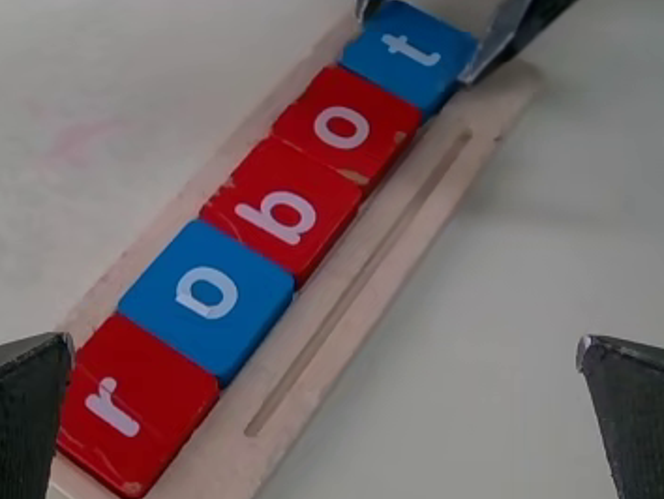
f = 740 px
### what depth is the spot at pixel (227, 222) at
0.175 meters.

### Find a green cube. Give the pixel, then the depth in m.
I can't answer that: there isn't a green cube in the photo.

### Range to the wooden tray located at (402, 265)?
0.181 meters.

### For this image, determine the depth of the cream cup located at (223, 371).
I can't find the cream cup in this picture.

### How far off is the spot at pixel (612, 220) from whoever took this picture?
0.196 meters.

